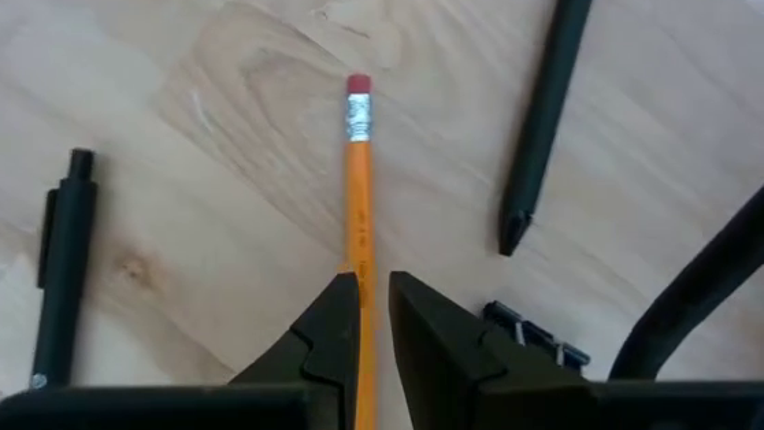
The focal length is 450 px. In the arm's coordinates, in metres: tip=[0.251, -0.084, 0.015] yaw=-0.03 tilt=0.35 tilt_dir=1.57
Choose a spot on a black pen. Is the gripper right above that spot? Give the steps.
Black pen: at (552, 106)
Going straight down, the gripper lands at: (364, 272)
Gap right in the picture ≈ 0.056 m
Gap up in the picture ≈ 0.049 m
Picture right, in the arm's axes = (cos(yaw), sin(yaw)) = (cos(-0.03), sin(-0.03)) = (1.000, -0.030)
Picture up, in the arm's axes = (-sin(yaw), cos(yaw)) = (0.030, 1.000)
Move = gap right * picture right + gap up * picture up = 0.056 * (1.000, -0.030) + 0.049 * (0.030, 1.000) = (0.057, 0.047) m
Target = tip + move = (0.251, -0.084) + (0.057, 0.047) = (0.308, -0.037) m
Length of the move = sqrt(0.057^2 + 0.047^2) = 0.074 m
Lined up (within 0.02 m)? 0.074 >= 0.02, so no
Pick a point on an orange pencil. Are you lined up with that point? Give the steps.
Orange pencil: at (360, 237)
Going straight down, the gripper lands at: (364, 272)
Gap right in the picture ≈ -0.001 m
Gap up in the picture ≈ 0.010 m
Picture right, in the arm's axes = (cos(yaw), sin(yaw)) = (cos(-0.03), sin(-0.03)) = (1.000, -0.030)
Picture up, in the arm's axes = (-sin(yaw), cos(yaw)) = (0.030, 1.000)
Move = gap right * picture right + gap up * picture up = -0.001 * (1.000, -0.030) + 0.010 * (0.030, 1.000) = (-0.001, 0.010) m
Target = tip + move = (0.251, -0.084) + (-0.001, 0.010) = (0.250, -0.074) m
Length of the move = sqrt((-0.001)^2 + 0.010^2) = 0.010 m
Lined up (within 0.02 m)? 0.010 < 0.02, so yes
